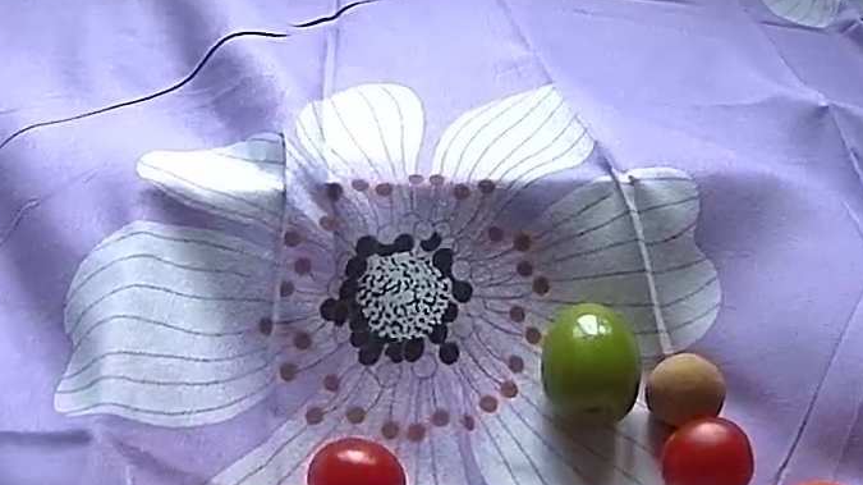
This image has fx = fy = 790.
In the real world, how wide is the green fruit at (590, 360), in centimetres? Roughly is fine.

3 centimetres or so.

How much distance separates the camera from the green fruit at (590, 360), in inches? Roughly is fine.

Close to 9 inches.

